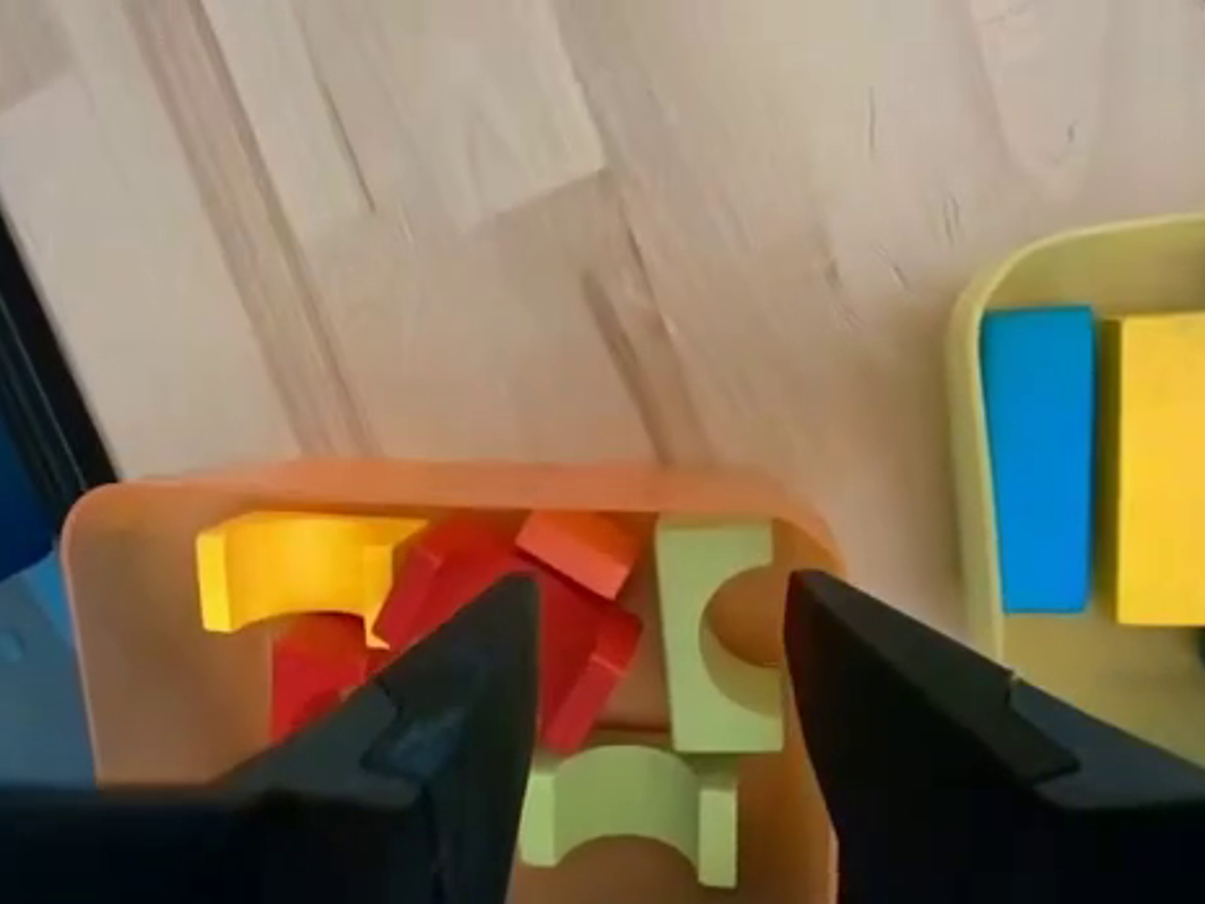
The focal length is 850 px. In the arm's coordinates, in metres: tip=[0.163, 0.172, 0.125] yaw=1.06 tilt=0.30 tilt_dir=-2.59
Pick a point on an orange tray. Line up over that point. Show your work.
Orange tray: at (131, 562)
Where the gripper would land: (757, 431)
Gap right in the picture ≈ -0.153 m
Gap up in the picture ≈ -0.031 m
Picture right, in the arm's axes = (cos(yaw), sin(yaw)) = (cos(1.06), sin(1.06)) = (0.489, 0.872)
Picture up, in the arm's axes = (-sin(yaw), cos(yaw)) = (-0.872, 0.489)
Move = gap right × picture right + gap up × picture up = -0.153 × (0.489, 0.872) + (-0.031) × (-0.872, 0.489) = (-0.048, -0.149) m
Goal = tip + move = (0.163, 0.172) + (-0.048, -0.149) = (0.115, 0.023) m
Length of the move = √((-0.048)² + (-0.149)²) = 0.157 m
Lined up before moving (within 0.02 m)? 0.157 ≥ 0.02, so no
